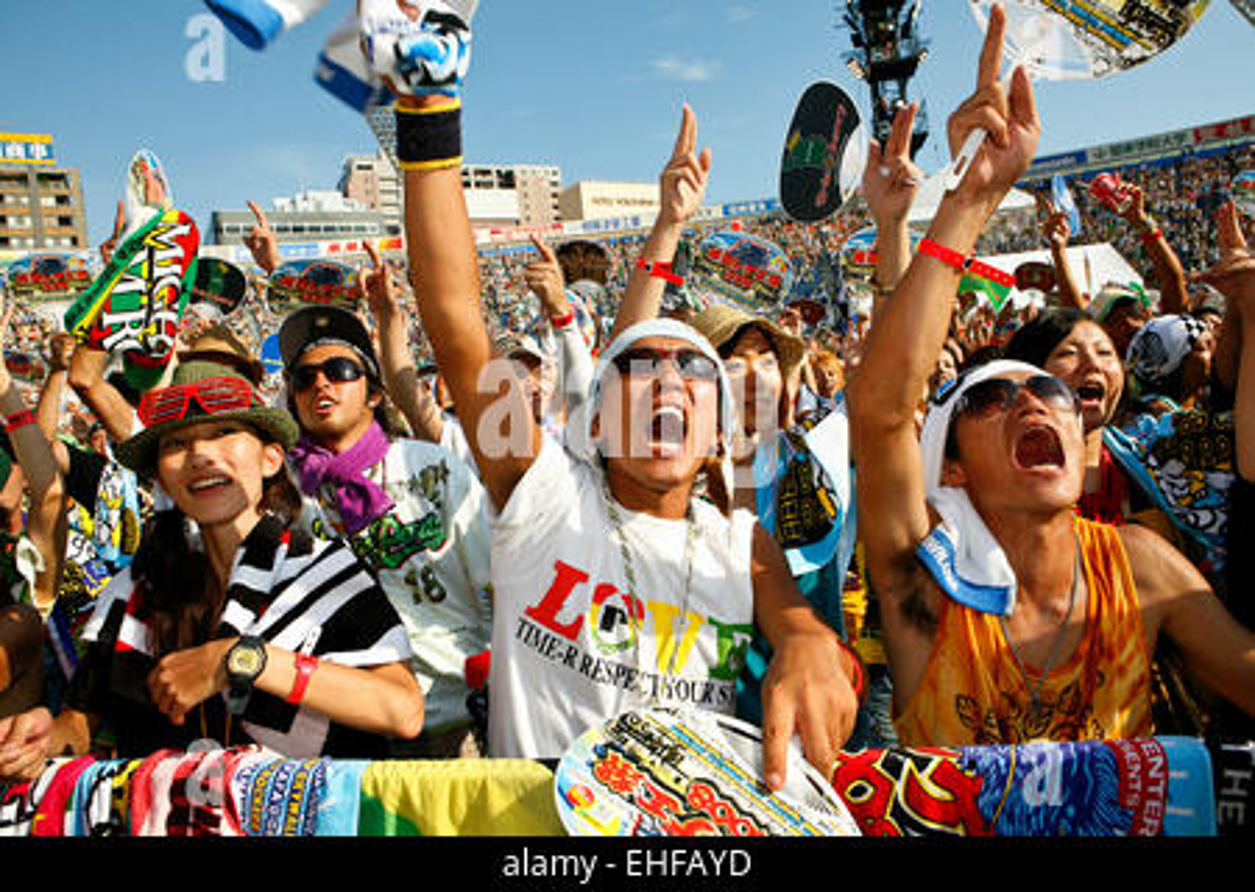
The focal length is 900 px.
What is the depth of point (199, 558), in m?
1.26
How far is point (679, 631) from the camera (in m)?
1.14
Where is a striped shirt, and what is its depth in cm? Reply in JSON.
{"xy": [255, 606], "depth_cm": 117.3}
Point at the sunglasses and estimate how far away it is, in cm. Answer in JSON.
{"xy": [1010, 391], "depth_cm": 122.4}
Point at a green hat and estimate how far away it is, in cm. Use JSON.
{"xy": [196, 413], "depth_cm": 126.0}
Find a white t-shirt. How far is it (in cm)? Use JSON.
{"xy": [595, 606], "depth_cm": 114.1}
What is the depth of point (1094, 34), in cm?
146.8
